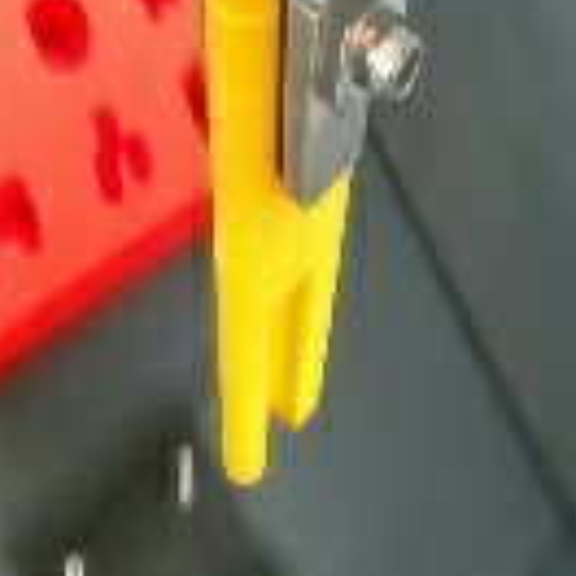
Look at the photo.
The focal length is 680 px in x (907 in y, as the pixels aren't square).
Operator: Is pixel [434, 28] nearer the camera than pixel [264, 333], or is it the reverse?
Robot: pixel [264, 333]
Operator: Is pixel [72, 294] nearer the camera than pixel [368, 333], or is it the reverse?
Robot: pixel [72, 294]
Operator: Is pixel [469, 342] nearer the camera than pixel [115, 80], or is it the reverse?
Robot: pixel [115, 80]
Operator: Report the depth value at pixel [460, 316].
Robot: 51.7 centimetres
